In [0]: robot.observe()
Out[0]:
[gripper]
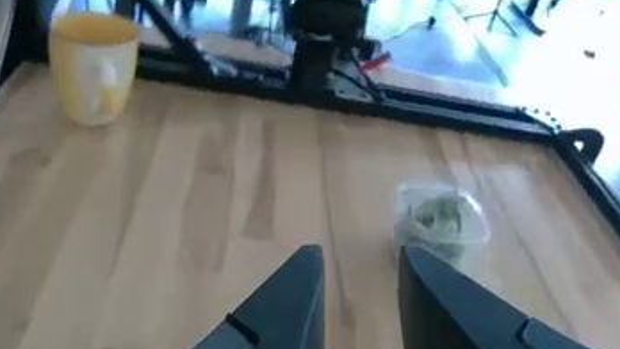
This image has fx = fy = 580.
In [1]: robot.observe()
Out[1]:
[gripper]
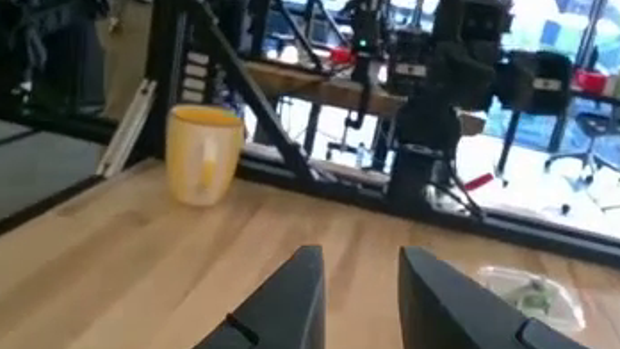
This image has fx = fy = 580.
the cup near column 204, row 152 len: 118 millimetres
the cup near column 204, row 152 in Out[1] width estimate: 82 millimetres
